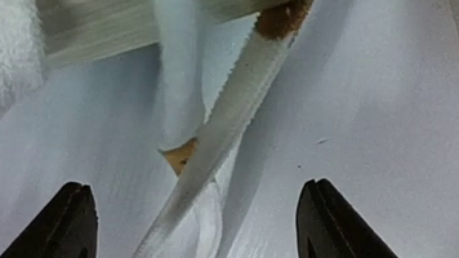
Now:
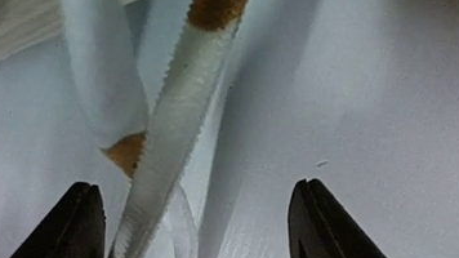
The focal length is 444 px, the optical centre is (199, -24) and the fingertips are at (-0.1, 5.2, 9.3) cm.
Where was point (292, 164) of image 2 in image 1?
[308, 155]
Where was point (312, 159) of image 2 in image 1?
[327, 151]
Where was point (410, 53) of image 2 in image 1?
[415, 72]
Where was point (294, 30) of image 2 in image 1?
[319, 49]
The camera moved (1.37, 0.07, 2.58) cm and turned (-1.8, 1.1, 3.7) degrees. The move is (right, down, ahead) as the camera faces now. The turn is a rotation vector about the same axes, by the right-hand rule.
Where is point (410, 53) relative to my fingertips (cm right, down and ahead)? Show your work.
Match in image 1: (415, 72)
Lens distortion: too large to triangulate
Depth ≈ 12.5 cm
Right of the camera ≈ 6.5 cm
Down from the camera ≈ 2.4 cm
From the fingertips = (right, down, depth) − fingertips = (6.5, 2.4, 12.5) − (-0.1, 5.2, 9.3) = (6.6, -2.8, 3.2) cm
Is that point where the fingertips would close? no
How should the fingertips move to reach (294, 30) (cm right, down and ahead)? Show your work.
Match in image 1: (319, 49)
Lens distortion: too large to triangulate
Depth ≈ 14.8 cm
Right of the camera = (x − centre x) × depth ÷ focal length = (294 − 199) × 14.8 ÷ 444 = 3.2 cm
Down from the camera = (y − centre y) × depth ÷ focal length = (30 − (-24)) × 14.8 ÷ 444 = 1.8 cm
From the fingertips = (right, down, depth) − fingertips = (3.2, 1.8, 14.8) − (-0.1, 5.2, 9.3) = (3.3, -3.4, 5.5) cm
Is that point where the fingertips would close? no
